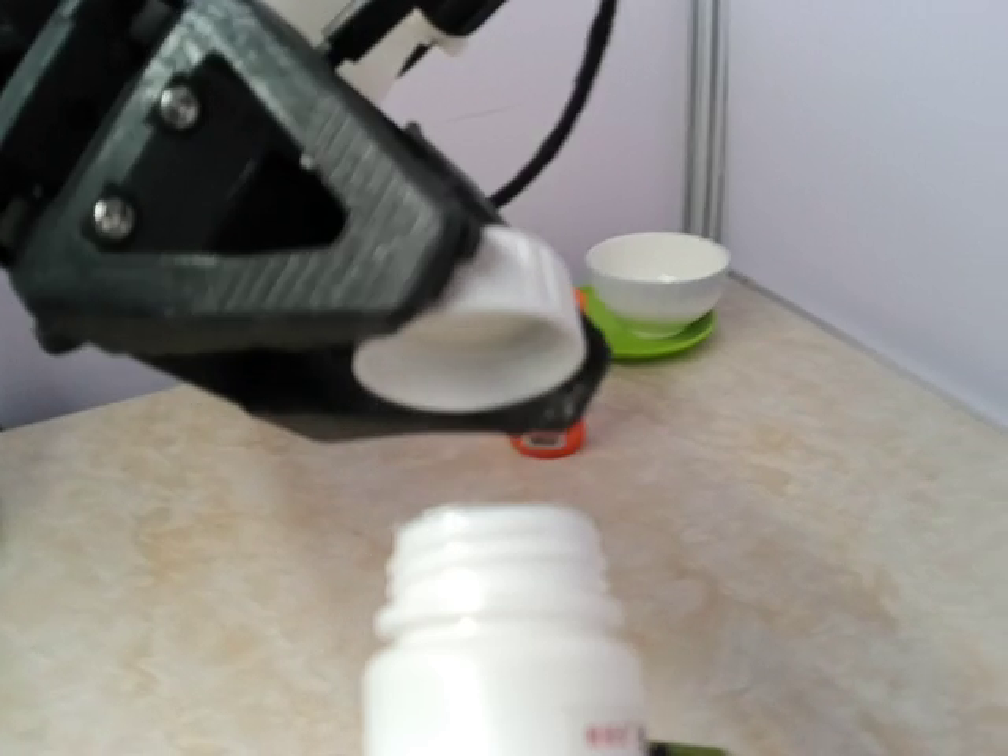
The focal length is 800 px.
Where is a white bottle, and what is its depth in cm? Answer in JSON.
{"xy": [506, 660], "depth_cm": 7.8}
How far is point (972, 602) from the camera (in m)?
0.395
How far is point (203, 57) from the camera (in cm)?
11.6
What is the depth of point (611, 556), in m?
0.453
